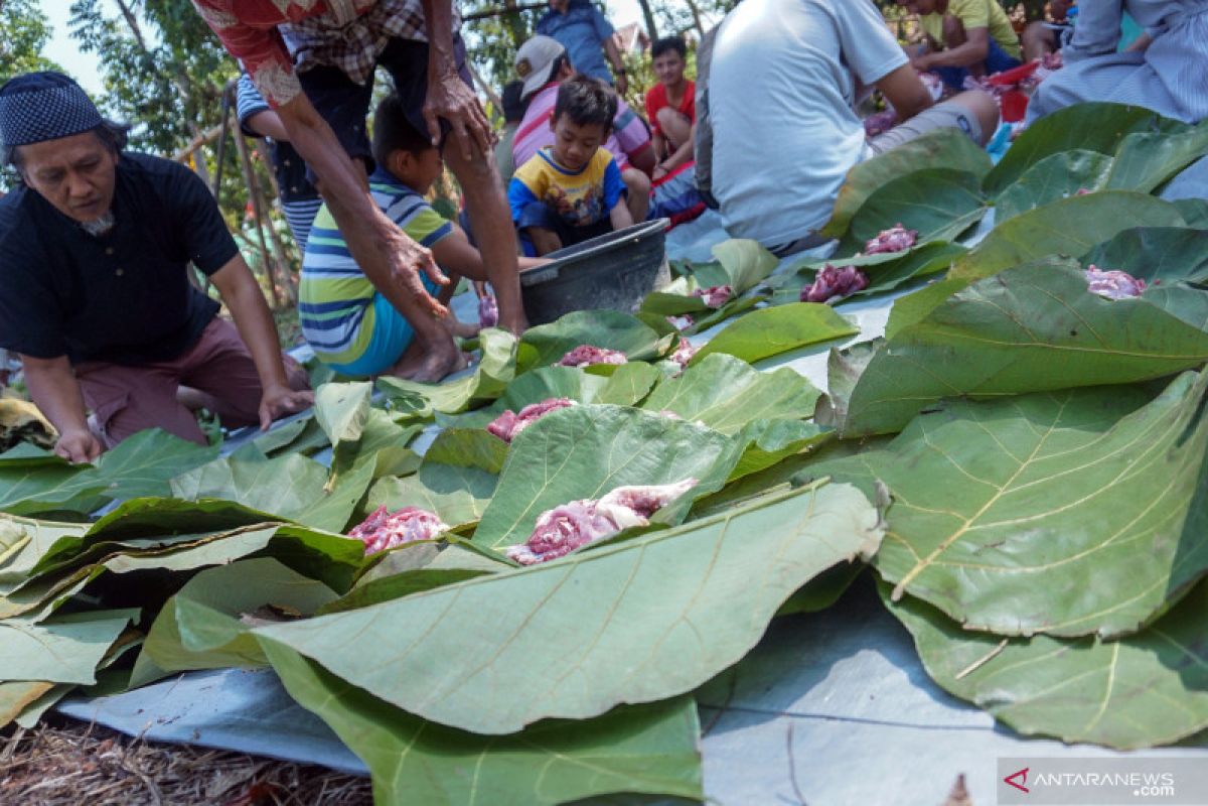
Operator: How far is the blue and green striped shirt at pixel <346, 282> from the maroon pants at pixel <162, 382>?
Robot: 0.56 metres
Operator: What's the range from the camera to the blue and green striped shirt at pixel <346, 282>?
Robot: 3.26 metres
